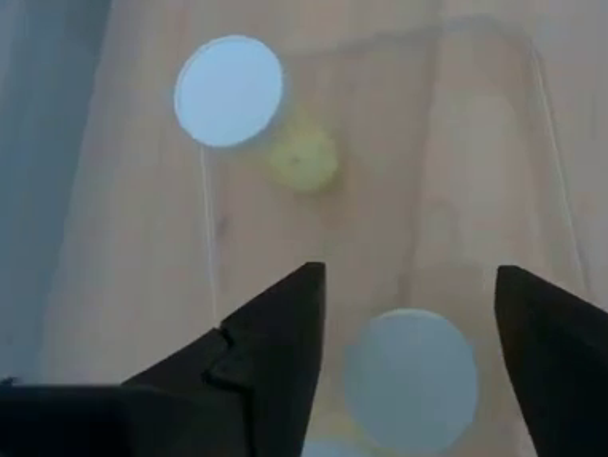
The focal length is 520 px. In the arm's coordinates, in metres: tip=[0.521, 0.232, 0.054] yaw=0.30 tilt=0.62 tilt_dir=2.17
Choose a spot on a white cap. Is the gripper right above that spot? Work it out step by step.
White cap: pixel (230, 85)
Going straight down, the gripper lands at: (439, 302)
Error right in the picture ≈ -0.034 m
Error up in the picture ≈ 0.039 m
Picture right, in the arm's axes = (cos(yaw), sin(yaw)) = (cos(0.30), sin(0.30)) = (0.955, 0.296)
Picture up, in the arm's axes = (-sin(yaw), cos(yaw)) = (-0.296, 0.955)
Move = error right × picture right + error up × picture up = -0.034 × (0.955, 0.296) + 0.039 × (-0.296, 0.955) = (-0.044, 0.027) m
New position = tip + move = (0.521, 0.232) + (-0.044, 0.027) = (0.477, 0.259) m
Distance to move = √((-0.044)² + 0.027²) = 0.052 m
Lined up (within 0.02 m)? 0.052 ≥ 0.02, so no
